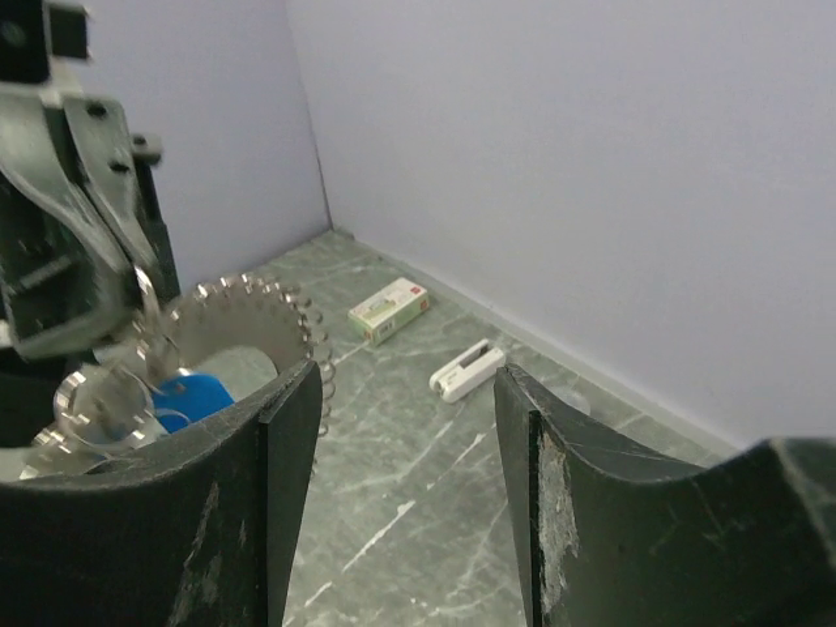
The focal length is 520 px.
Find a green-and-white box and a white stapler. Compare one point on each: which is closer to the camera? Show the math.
Green-and-white box: pixel (401, 301), depth ~ 74.4 cm
White stapler: pixel (474, 366), depth ~ 65.4 cm
Compare the depths: 65.4 < 74.4
Answer: white stapler
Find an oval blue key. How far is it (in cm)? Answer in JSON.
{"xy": [192, 397], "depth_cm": 15.2}
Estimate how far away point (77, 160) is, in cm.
19.2
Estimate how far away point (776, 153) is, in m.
0.416
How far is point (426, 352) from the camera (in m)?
0.714
